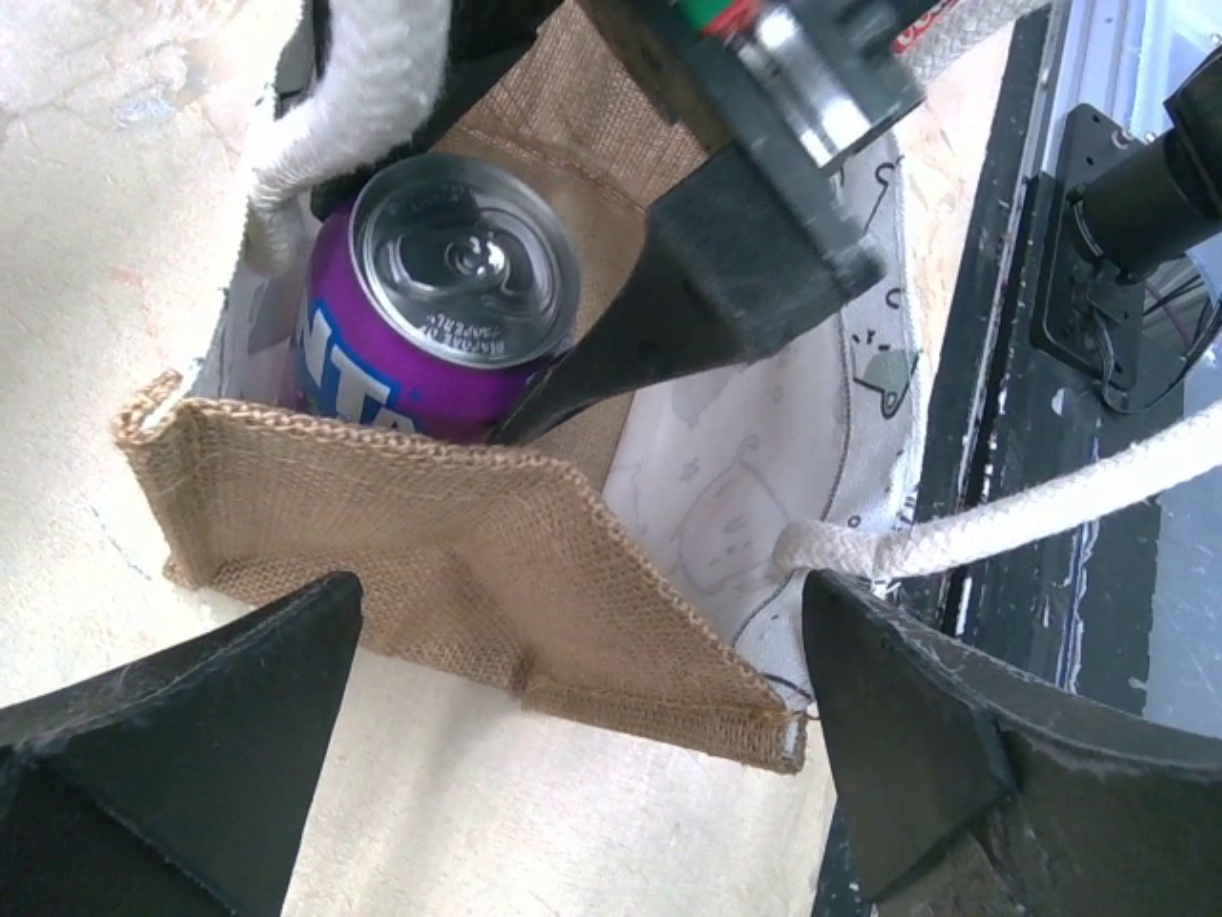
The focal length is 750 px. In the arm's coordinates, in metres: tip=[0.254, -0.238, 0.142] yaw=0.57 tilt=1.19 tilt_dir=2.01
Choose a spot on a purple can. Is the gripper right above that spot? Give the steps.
Purple can: pixel (443, 287)
Going straight down, the gripper lands at: (565, 598)
Offset right in the picture: about -0.031 m
Offset up in the picture: about 0.065 m
Picture right, in the arm's axes = (cos(yaw), sin(yaw)) = (cos(0.57), sin(0.57)) = (0.842, 0.540)
Picture up, in the arm's axes = (-sin(yaw), cos(yaw)) = (-0.540, 0.842)
Move = offset right * picture right + offset up * picture up = -0.031 * (0.842, 0.540) + 0.065 * (-0.540, 0.842) = (-0.061, 0.038) m
Target = tip + move = (0.254, -0.238) + (-0.061, 0.038) = (0.193, -0.200) m
Length of the move = sqrt((-0.061)^2 + 0.038^2) = 0.072 m
Lined up (within 0.02 m)? 0.072 >= 0.02, so no
